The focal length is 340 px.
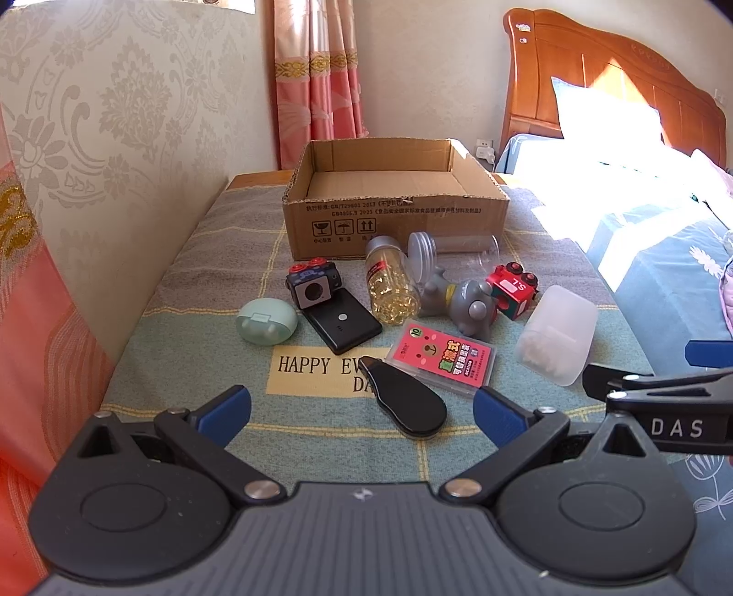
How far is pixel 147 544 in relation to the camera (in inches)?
1.49

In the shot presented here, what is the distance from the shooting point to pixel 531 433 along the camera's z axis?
7.8cm

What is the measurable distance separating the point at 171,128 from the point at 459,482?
49.9cm

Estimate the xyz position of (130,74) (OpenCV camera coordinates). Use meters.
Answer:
(-0.259, -0.261, 0.244)

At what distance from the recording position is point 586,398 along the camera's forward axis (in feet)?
0.83

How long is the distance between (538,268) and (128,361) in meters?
0.47

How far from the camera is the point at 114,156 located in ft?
0.85

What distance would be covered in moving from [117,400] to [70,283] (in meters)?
0.12

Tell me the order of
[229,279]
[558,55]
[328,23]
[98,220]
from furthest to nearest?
[558,55], [328,23], [229,279], [98,220]

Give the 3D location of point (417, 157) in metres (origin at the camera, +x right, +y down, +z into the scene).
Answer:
(0.093, -0.261, 0.544)

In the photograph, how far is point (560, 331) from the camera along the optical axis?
25.6cm

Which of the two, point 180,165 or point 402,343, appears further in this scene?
point 180,165

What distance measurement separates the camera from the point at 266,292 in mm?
358

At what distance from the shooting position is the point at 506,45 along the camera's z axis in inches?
43.18

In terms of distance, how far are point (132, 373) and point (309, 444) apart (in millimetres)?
193

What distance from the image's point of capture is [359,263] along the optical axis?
390 mm

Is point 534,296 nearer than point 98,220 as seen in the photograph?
No

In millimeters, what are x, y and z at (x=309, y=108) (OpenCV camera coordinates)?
(-157, -587, 869)

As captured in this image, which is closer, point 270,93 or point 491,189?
point 491,189

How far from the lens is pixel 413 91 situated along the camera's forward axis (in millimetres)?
1290

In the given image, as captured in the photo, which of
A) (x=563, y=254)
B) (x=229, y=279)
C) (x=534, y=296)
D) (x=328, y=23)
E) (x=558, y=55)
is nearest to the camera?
(x=534, y=296)

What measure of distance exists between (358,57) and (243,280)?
4.341ft

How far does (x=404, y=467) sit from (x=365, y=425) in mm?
45
